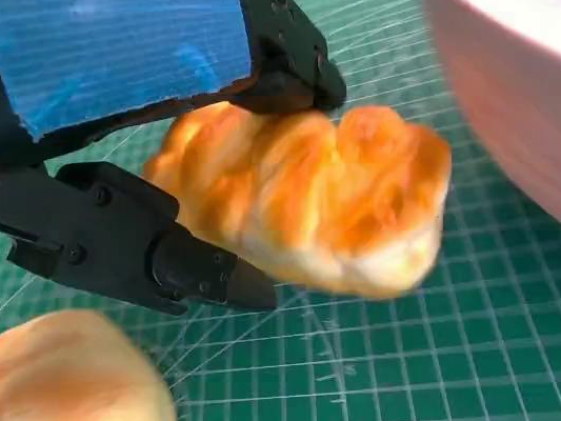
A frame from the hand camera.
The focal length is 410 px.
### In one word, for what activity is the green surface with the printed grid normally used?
Cutting

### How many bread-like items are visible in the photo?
Two bread-like items

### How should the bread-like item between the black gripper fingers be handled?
It should be held with a light grip so that it is not crushed or torn.

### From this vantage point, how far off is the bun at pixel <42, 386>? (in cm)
10.9cm

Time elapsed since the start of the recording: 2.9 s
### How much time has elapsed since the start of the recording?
The elapsed time is 2.9 s.

